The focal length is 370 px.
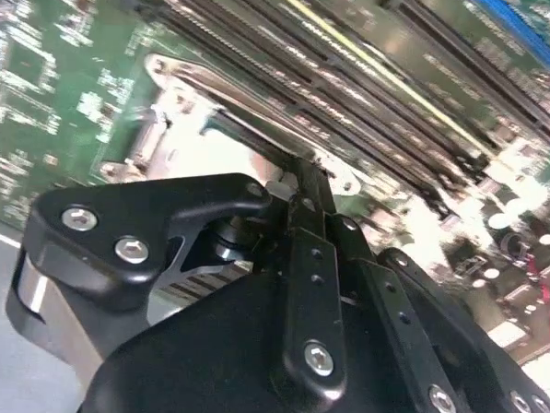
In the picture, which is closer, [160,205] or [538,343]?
[160,205]

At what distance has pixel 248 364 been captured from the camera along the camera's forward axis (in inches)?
2.53

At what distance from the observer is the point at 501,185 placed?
0.548 ft

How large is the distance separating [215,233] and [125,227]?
3.8cm

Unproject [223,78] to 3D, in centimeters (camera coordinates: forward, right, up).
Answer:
(14.5, -2.1, 5.1)

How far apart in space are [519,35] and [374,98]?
56 millimetres

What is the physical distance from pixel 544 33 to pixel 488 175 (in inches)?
2.06

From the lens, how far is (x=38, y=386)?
232mm

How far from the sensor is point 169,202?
88 millimetres

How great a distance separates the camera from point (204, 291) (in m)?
0.209

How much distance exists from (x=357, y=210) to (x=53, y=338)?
0.137m

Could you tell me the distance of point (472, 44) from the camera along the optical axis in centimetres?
13.3

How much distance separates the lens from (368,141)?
0.513 ft

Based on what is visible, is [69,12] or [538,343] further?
[538,343]

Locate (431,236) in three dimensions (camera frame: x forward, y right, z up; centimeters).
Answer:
(18.4, 8.0, -1.5)

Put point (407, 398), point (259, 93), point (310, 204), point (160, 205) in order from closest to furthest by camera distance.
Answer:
point (407, 398) → point (160, 205) → point (310, 204) → point (259, 93)

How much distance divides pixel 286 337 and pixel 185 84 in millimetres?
113

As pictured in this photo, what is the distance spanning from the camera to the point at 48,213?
0.069 metres

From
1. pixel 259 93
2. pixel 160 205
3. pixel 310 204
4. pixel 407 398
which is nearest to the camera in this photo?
pixel 407 398

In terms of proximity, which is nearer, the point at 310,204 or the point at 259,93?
the point at 310,204

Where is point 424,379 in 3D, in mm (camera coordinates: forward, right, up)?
(68, 28, -32)

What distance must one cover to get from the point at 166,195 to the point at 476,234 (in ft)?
0.521

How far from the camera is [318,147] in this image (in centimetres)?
15.9
